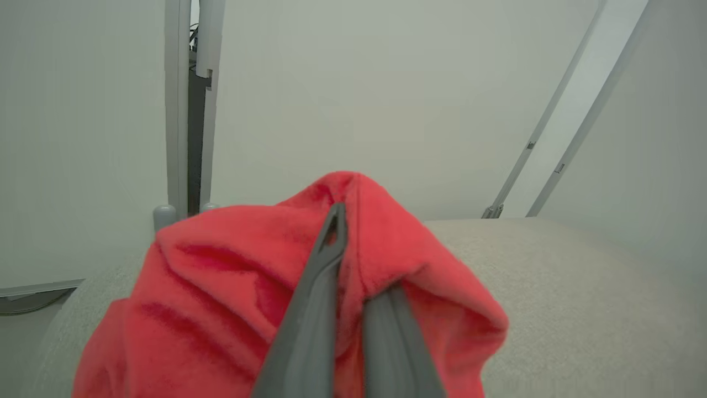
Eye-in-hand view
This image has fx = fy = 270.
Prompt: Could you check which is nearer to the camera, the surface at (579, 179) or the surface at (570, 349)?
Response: the surface at (570, 349)

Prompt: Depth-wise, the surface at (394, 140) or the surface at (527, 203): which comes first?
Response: the surface at (394, 140)

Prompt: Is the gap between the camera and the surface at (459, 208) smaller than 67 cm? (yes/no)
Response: no

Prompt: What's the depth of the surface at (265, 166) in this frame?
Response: 56.8 cm

